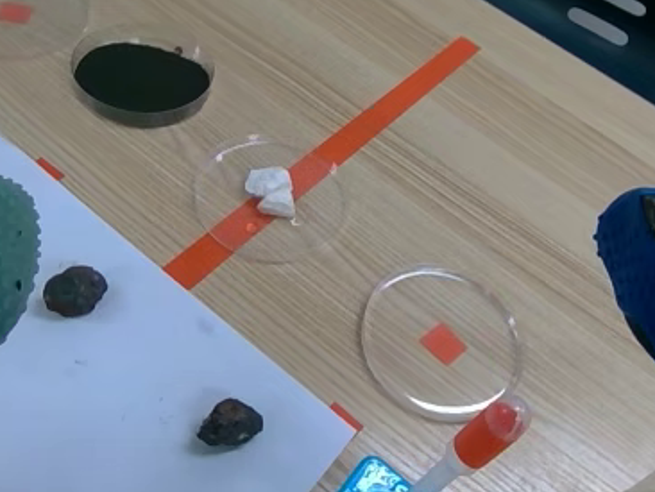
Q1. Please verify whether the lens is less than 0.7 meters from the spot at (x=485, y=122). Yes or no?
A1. Yes

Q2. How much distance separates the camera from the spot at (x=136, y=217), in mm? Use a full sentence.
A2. From the lens, the spot at (x=136, y=217) is about 402 millimeters away.

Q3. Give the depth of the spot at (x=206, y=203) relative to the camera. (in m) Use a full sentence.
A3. Looking through the camera, the spot at (x=206, y=203) is about 0.416 meters away.

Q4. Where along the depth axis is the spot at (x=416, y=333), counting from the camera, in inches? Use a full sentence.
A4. Measured from the camera, the spot at (x=416, y=333) is 15.4 inches away.

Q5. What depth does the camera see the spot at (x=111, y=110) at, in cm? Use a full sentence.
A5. The distance between the lens and the spot at (x=111, y=110) is 43.7 centimeters.

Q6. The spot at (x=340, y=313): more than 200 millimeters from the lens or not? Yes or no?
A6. Yes

